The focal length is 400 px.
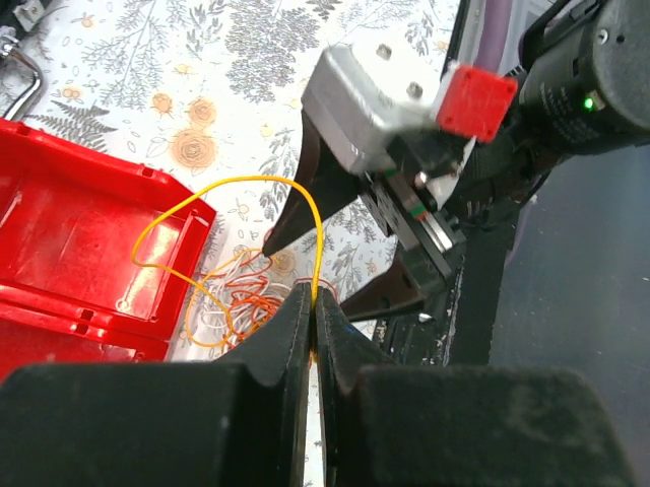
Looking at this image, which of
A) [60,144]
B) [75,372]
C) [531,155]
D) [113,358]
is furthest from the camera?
[113,358]

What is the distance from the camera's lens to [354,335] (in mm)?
96

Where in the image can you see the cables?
(244, 299)

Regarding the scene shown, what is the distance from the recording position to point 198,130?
400 mm

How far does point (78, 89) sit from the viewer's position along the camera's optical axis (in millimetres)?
374

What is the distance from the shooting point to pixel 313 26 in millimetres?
461

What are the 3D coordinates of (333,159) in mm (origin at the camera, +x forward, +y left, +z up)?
(220, -9, 48)

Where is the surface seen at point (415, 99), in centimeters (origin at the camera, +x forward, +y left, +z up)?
(13.2, -3.3, 4.9)

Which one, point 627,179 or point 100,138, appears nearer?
point 100,138

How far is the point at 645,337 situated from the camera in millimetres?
495

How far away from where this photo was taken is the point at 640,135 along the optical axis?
139mm

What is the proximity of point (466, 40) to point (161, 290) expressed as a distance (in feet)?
1.624

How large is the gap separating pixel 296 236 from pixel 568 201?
1.391 ft

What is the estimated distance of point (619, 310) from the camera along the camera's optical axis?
0.501 metres

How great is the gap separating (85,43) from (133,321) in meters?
0.284

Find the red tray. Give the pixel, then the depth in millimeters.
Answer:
(71, 254), 345 millimeters

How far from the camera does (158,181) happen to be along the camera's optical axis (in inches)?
11.96

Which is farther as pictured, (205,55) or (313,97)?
(205,55)

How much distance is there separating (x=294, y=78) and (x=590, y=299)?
0.454 metres
